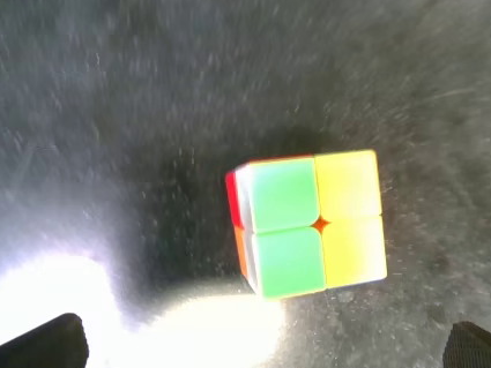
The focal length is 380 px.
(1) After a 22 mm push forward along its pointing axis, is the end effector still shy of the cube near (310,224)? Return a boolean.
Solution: true
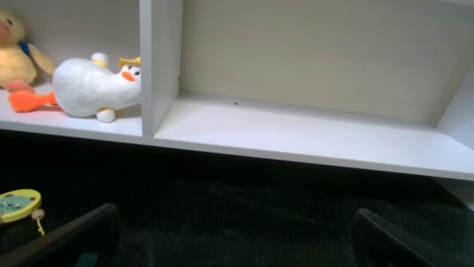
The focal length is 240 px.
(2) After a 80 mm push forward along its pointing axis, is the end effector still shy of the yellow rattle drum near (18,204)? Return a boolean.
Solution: true
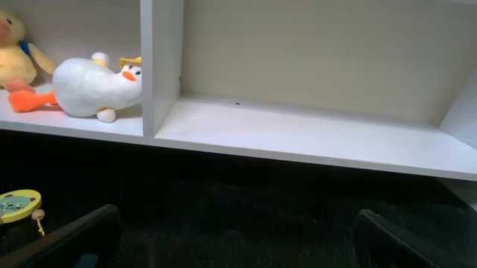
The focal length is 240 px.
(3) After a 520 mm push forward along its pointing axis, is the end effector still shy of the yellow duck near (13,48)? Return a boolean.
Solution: false
